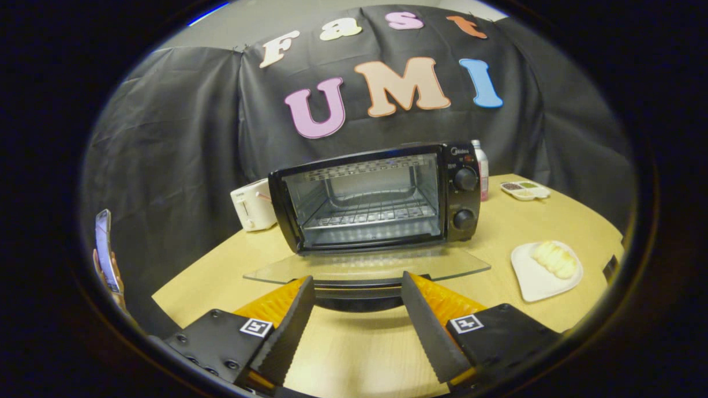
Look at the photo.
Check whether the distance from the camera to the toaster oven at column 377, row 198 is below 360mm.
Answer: Nope
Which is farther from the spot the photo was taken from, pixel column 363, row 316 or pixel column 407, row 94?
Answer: Pixel column 407, row 94
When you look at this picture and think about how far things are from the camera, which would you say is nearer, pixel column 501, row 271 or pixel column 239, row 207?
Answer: Pixel column 501, row 271
